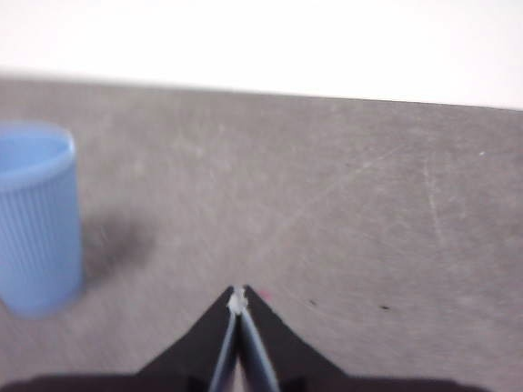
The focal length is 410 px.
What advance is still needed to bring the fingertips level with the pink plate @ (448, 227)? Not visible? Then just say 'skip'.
skip
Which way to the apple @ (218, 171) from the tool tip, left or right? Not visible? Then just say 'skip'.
skip
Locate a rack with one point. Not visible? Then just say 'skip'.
skip
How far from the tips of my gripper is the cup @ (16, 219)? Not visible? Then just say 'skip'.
Approx. 165 mm
